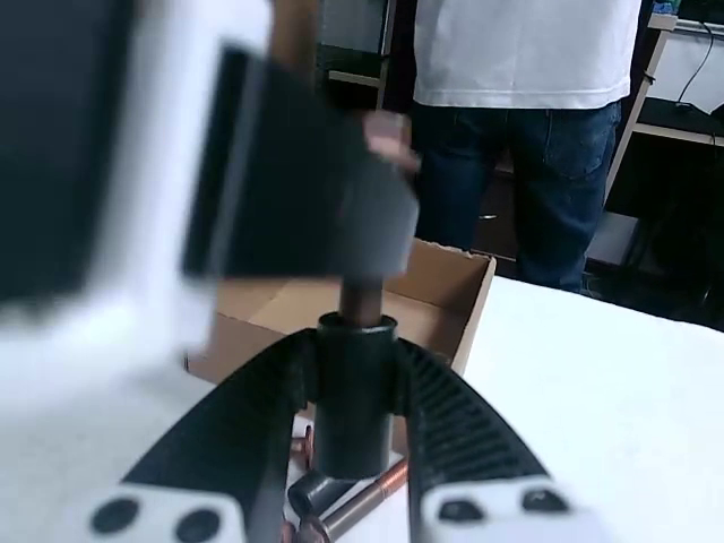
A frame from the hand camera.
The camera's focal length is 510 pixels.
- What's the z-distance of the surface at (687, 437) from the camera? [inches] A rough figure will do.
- 12 inches
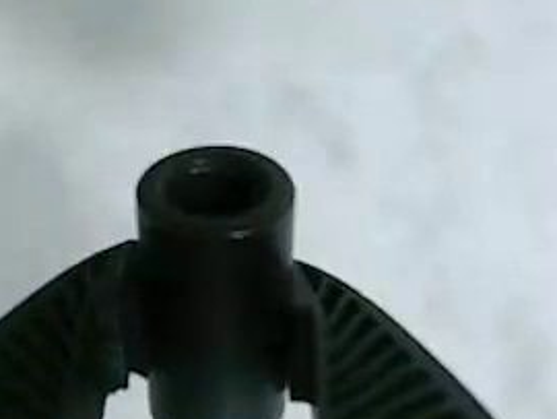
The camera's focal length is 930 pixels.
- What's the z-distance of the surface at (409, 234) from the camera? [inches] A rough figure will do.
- 6 inches
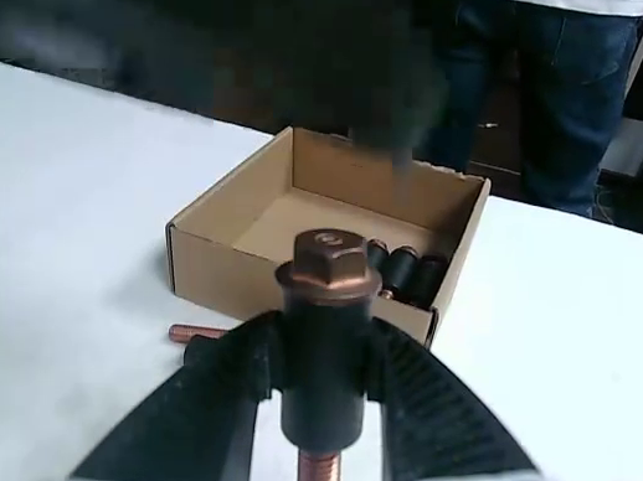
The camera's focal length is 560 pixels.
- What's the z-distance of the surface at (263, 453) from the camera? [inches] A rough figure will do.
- 10 inches
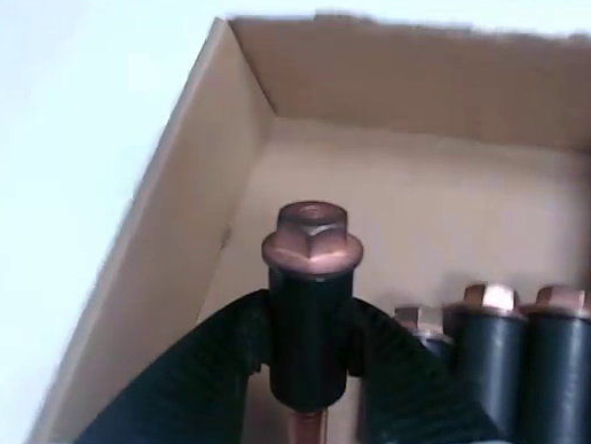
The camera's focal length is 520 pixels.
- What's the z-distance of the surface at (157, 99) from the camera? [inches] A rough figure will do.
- 10 inches
